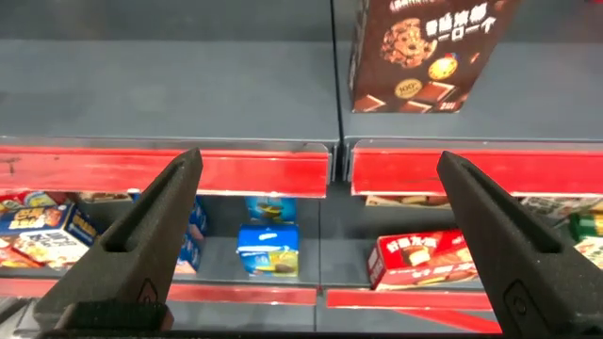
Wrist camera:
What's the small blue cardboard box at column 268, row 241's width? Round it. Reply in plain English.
It's about 0.09 m across.
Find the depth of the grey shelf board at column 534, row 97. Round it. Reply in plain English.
It's roughly 0.26 m from the lens.
